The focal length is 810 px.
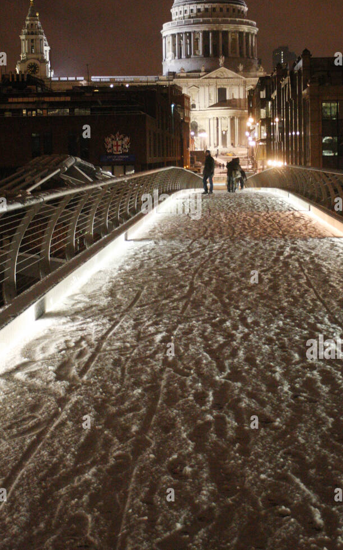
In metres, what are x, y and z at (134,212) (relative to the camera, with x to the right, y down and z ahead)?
(-0.93, -1.57, 20.34)

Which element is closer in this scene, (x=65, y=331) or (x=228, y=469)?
(x=228, y=469)

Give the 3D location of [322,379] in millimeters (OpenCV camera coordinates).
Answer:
(1034, 719, 5622)

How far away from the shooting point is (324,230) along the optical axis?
1554cm

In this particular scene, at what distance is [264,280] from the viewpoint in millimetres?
9714

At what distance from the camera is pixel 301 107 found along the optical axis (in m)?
63.9

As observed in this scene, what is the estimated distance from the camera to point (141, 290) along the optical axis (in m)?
9.13

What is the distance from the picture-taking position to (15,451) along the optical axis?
443 cm

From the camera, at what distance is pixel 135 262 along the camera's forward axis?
11.4 metres

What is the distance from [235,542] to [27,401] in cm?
216

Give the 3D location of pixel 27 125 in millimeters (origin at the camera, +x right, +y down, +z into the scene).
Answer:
(-12767, -13277, 71441)

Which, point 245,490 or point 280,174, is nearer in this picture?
point 245,490

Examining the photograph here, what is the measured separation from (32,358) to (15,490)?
2.35m

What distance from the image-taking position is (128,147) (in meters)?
70.1

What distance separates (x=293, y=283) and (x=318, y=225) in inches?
293

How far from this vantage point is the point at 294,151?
225 ft

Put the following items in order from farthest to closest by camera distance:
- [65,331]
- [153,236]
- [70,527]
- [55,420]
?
1. [153,236]
2. [65,331]
3. [55,420]
4. [70,527]

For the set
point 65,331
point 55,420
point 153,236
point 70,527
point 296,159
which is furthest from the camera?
point 296,159

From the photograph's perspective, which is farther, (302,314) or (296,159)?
(296,159)

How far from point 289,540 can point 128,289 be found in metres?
5.89

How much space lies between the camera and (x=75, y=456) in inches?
171

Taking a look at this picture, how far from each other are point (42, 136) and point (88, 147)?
4200 millimetres

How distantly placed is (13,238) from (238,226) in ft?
30.7
